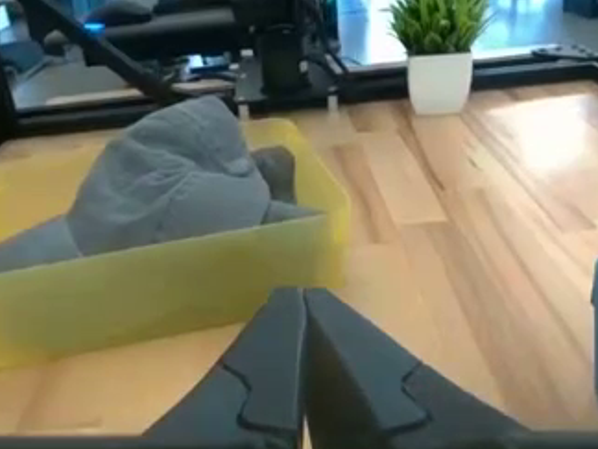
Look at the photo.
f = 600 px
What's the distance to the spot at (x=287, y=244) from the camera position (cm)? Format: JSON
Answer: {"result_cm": 34.9}
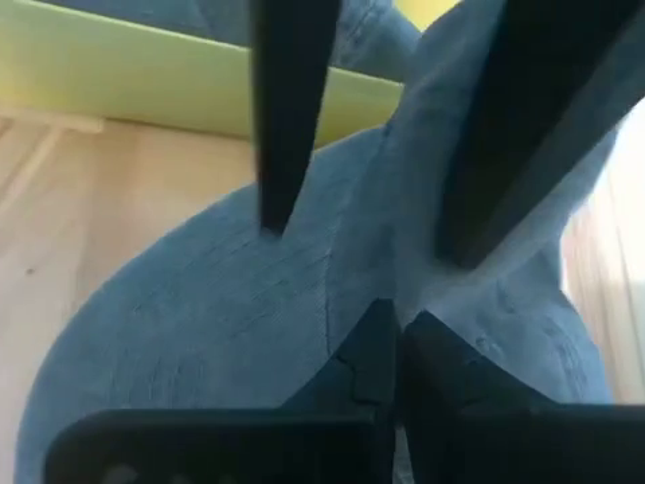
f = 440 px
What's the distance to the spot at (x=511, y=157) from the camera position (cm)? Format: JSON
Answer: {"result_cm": 8.0}
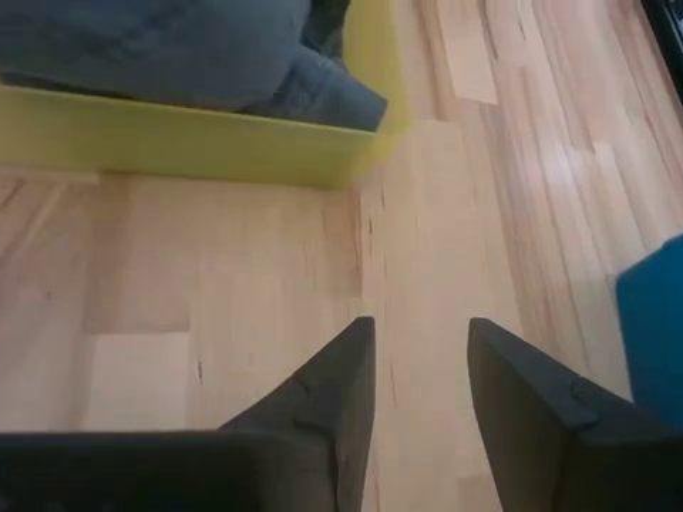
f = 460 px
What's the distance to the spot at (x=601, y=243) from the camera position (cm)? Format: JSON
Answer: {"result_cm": 34.8}
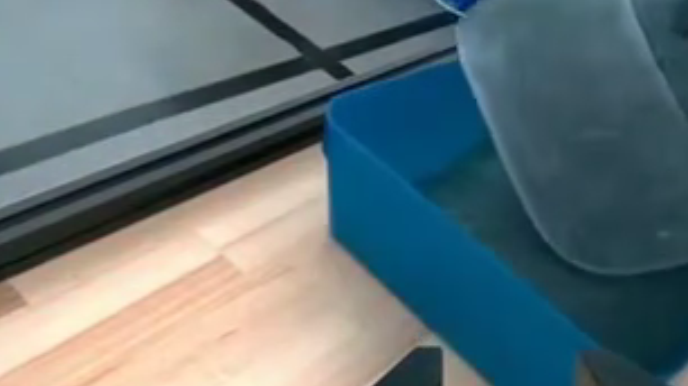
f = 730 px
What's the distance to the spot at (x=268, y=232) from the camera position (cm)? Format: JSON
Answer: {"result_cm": 35.6}
